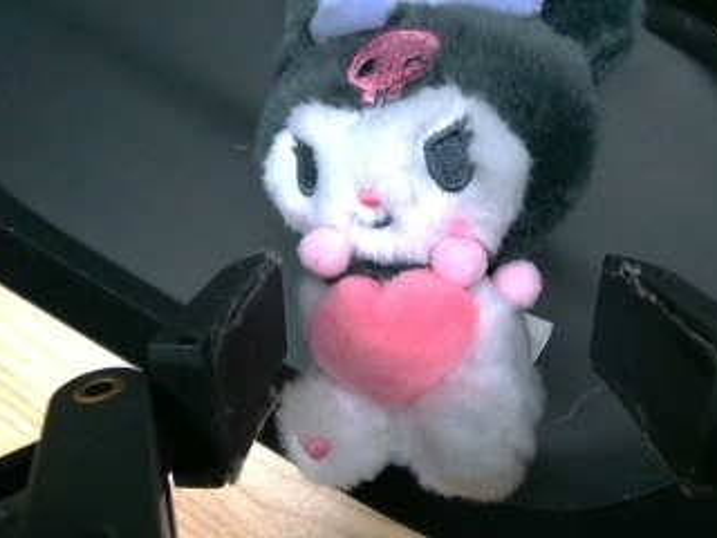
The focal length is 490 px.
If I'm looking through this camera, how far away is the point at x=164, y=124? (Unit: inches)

5.9 inches

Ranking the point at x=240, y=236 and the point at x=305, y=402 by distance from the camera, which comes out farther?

the point at x=240, y=236

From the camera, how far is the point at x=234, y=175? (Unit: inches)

5.7 inches

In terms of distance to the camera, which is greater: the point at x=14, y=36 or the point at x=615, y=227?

the point at x=14, y=36

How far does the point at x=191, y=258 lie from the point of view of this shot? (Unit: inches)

5.8 inches

